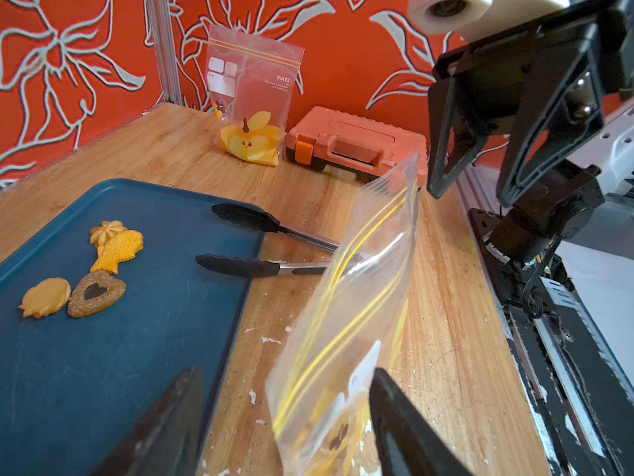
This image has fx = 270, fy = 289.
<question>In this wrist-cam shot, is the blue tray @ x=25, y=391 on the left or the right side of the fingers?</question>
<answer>Left, judging by the image.</answer>
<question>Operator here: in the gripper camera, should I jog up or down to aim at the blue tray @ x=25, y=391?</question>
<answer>Shift down.</answer>
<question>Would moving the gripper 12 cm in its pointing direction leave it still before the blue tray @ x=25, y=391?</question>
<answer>No.</answer>
